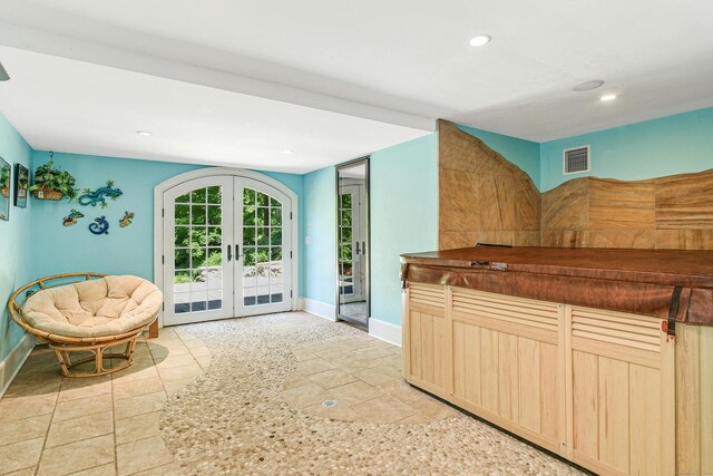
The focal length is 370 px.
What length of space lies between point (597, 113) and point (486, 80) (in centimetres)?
156

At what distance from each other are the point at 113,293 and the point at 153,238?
3.54ft

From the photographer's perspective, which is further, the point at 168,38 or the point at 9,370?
the point at 9,370

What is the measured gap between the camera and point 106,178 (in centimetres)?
463

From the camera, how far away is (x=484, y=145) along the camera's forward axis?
13.4ft

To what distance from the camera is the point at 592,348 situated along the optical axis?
1.85m

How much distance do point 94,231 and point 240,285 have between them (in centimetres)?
196

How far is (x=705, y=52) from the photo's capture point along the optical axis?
2.42 meters

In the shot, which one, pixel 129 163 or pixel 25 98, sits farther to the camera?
pixel 129 163

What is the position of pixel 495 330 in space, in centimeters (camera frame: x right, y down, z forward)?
(88, 58, 232)

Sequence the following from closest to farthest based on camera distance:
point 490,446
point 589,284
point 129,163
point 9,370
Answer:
point 589,284, point 490,446, point 9,370, point 129,163

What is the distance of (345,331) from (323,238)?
1.55 metres

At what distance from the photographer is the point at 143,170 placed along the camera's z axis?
487 centimetres

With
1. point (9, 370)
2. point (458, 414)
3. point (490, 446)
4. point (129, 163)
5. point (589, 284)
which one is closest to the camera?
point (589, 284)

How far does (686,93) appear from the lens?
3086mm

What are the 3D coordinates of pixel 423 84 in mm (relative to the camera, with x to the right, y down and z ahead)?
(531, -1212, 2893)

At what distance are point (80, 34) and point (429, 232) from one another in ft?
10.1

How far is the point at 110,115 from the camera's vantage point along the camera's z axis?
3.09 metres

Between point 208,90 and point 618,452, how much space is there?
10.5ft

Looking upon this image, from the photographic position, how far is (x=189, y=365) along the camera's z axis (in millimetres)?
3535

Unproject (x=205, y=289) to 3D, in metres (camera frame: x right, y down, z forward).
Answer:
(-2.17, 0.74, 5.27)

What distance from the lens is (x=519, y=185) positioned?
4.39 metres

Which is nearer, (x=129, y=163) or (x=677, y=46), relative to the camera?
(x=677, y=46)
